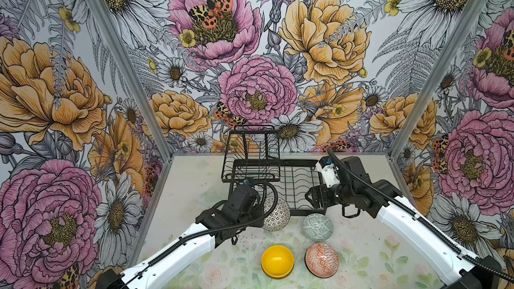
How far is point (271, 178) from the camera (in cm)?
81.3
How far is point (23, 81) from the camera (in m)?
0.54
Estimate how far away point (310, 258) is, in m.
0.86
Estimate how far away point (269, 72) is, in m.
0.94
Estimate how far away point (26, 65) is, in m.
0.55
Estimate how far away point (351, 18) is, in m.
0.81
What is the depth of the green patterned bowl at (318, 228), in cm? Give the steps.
Real size ≈ 12.2 cm
Edge pixels: (307, 239), (329, 217)
Apparent size = √((329 - 307)² + (239 - 217)²) = 31 px
Focal length ≈ 240 px
Distance = focal length × real size / apparent size = 240 × 12.2 / 31 = 94.5 cm
